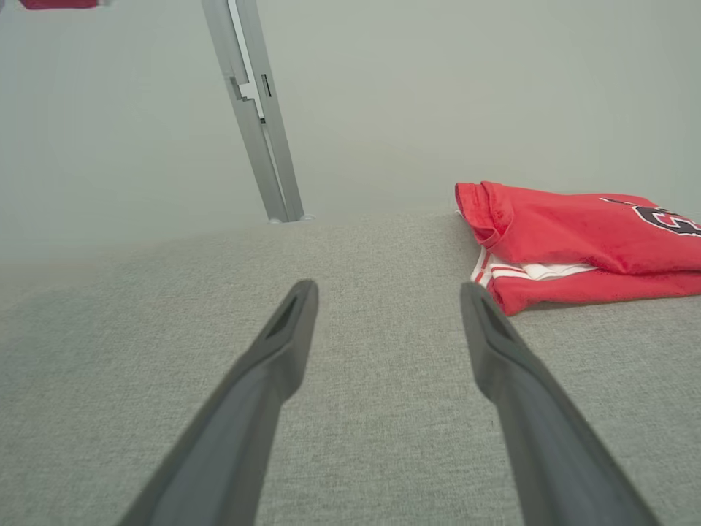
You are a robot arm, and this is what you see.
How far is the spot at 253,462 away from the metal post near 252,110? Round it. Write numbers in words. -> Sixty-eight centimetres.
Could you check which is nearer to the camera, the metal post near 252,110 or the spot at 575,474? -> The spot at 575,474.
Between the spot at 577,72 and the spot at 253,462, what's closest to the camera? -> The spot at 253,462.
Q: distance between the spot at 426,128 and the spot at 577,72? Round it. Write numbers in words. -> Twenty-eight centimetres.
Give the depth of the spot at 661,50 relative to the camera. Round it. Write numbers in words. -> Fifty-seven centimetres.
How far does the spot at 474,191 lie from the point of view of this shot? Round it. Write numbers in words. -> Thirty-five centimetres.
